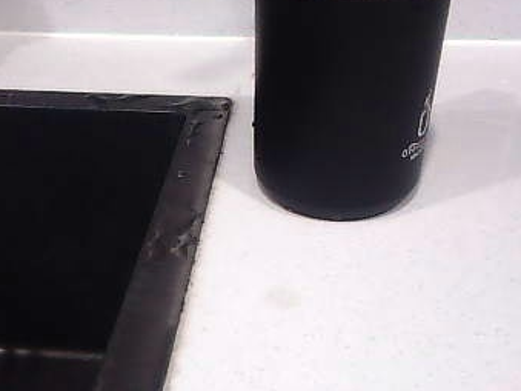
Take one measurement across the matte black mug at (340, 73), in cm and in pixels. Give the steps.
Physical size ≈ 8.0 cm
Edge pixels: (256, 73), (437, 75)
Size in pixels = √((437 - 256)² + (75 - 73)²) = 181 px
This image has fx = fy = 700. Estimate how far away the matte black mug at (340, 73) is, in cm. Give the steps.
Depth = focal length × physical size / size in pixels = 700 × 8.0 / 181 = 30.9 cm
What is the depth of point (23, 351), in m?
0.544
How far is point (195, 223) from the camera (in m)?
0.329
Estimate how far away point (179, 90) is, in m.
0.460
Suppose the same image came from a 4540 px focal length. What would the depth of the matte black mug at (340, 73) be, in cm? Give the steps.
Depth = focal length × physical size / size in pixels = 4540 × 8.0 / 181 = 200.7 cm
